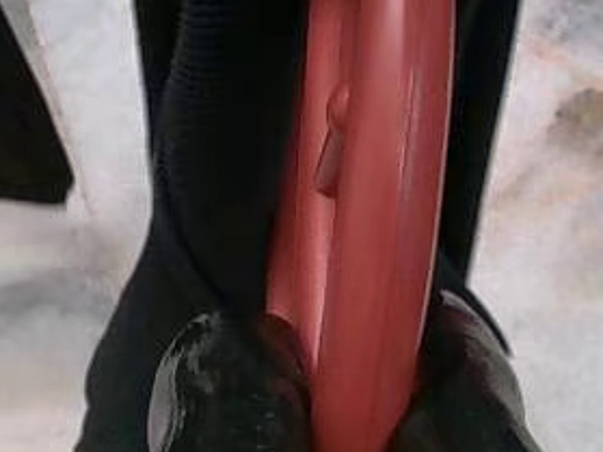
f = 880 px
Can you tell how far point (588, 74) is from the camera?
98.5cm.

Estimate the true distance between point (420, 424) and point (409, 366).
0.5cm.

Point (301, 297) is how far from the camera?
8.2cm.

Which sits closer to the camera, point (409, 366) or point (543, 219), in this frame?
Point (409, 366).

